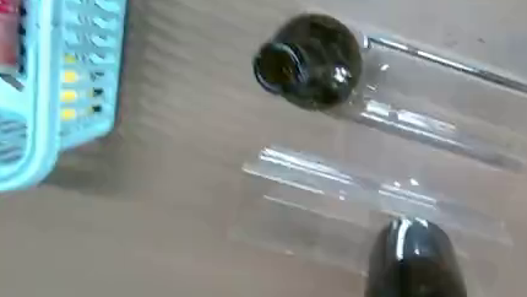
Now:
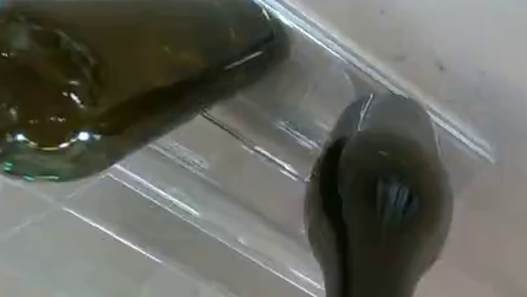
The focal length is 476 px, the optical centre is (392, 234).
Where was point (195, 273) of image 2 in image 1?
[342, 256]
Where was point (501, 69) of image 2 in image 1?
[523, 27]
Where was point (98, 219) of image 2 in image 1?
[264, 235]
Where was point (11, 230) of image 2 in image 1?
[202, 266]
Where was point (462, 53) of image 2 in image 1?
[493, 26]
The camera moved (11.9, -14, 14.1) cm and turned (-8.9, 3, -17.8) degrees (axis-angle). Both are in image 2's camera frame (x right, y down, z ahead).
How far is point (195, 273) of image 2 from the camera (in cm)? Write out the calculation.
Match in image 1: (342, 256)
Lens distortion: small
Corrected for the turn = (342, 256) rotated by (8.9, -3, 17.8) degrees = (324, 162)
Shift in x = 324 - 195 = 129 px
Pixels from centre = 324 - 392 = -68 px
Depth = (focal length × move right - pixels from centre × move ahead) / shift = (476 × 11.9 - (-68) × 14.1) / 129 = (5664.4 - (-958.8)) / 129 = 6623.2 / 129 = 51.3 cm
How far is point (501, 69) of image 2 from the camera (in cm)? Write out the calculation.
Match in image 1: (523, 27)
Lens distortion: small
Corrected for the turn = (523, 27) rotated by (8.9, -3, 17.8) degrees = (578, -11)
Shift in y = -11 - 69 = -80 px
Pixels from centre = -11 - 234 = -245 px
Depth = (focal length × move down - pixels from centre × move ahead) / shift = (476 × (-14) - (-245) × 14.1) / (-80) = (-6664 - (-3454.5)) / (-80) = -3209.5 / (-80) = 40.1 cm
